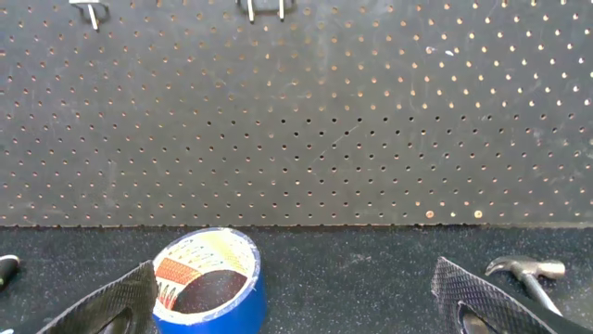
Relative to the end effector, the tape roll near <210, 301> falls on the left.
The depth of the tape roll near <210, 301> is two hundred fifty-eight millimetres.
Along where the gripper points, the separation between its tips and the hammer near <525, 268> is one hundred twenty millimetres.
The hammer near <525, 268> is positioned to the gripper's right.
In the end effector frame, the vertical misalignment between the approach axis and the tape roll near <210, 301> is one hundred forty-seven millimetres down.
